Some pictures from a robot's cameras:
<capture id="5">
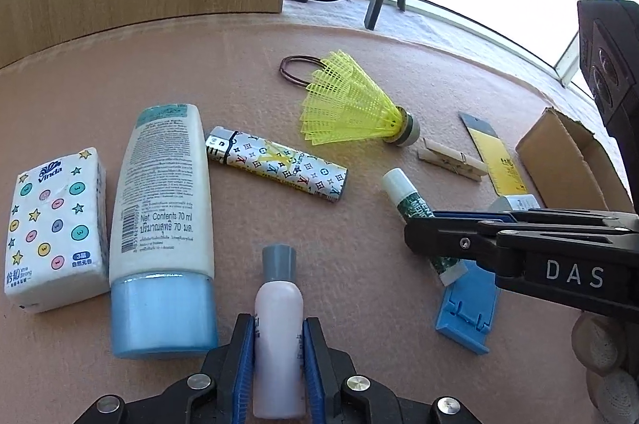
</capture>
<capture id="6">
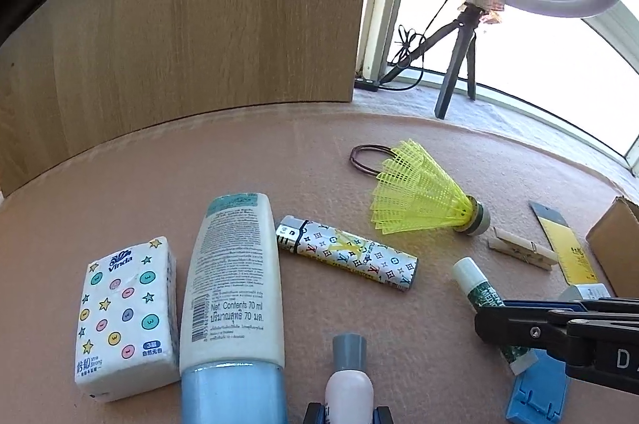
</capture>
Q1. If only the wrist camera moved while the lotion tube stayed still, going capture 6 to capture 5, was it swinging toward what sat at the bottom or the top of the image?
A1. the bottom

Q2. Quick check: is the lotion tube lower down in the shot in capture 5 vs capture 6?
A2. no

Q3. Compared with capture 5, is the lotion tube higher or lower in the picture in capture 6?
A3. lower

